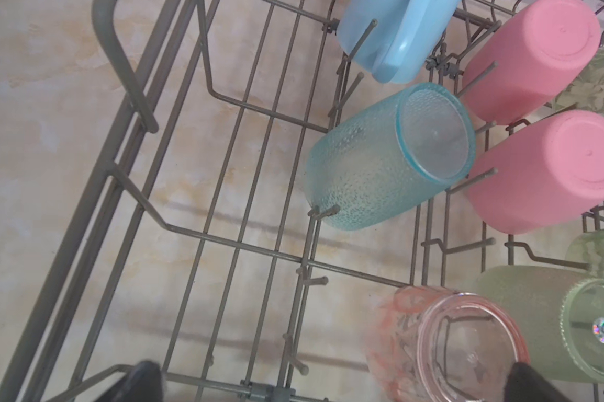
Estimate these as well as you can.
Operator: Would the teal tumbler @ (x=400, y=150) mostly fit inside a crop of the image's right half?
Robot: yes
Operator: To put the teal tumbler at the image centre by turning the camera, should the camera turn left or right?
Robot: right
